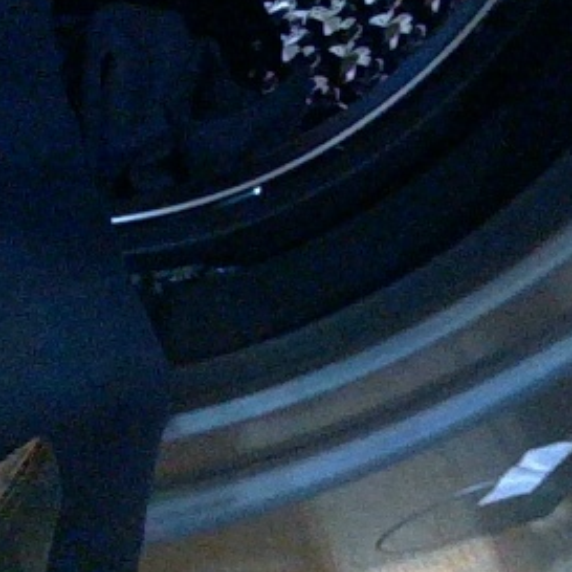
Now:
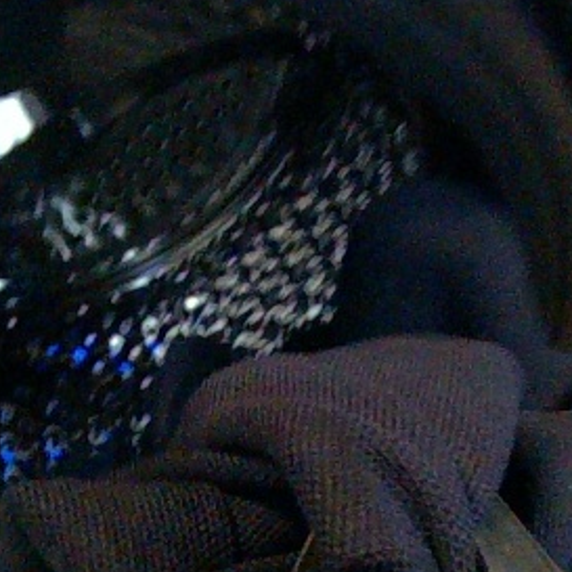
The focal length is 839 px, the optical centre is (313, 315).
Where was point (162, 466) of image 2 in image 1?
on the gripper
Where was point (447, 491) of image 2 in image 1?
on the gripper
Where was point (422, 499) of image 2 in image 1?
on the gripper
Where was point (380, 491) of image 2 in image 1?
on the gripper
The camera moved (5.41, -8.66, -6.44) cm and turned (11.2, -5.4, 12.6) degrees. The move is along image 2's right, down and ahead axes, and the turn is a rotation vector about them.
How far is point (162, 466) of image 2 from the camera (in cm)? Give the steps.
Same point in image 1: it moves with the camera, so can't triangulate
Depth by eye: about 9.5 cm
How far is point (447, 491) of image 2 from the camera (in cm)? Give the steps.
Same point in image 1: it moves with the camera, so can't triangulate
Depth by eye: about 8.0 cm
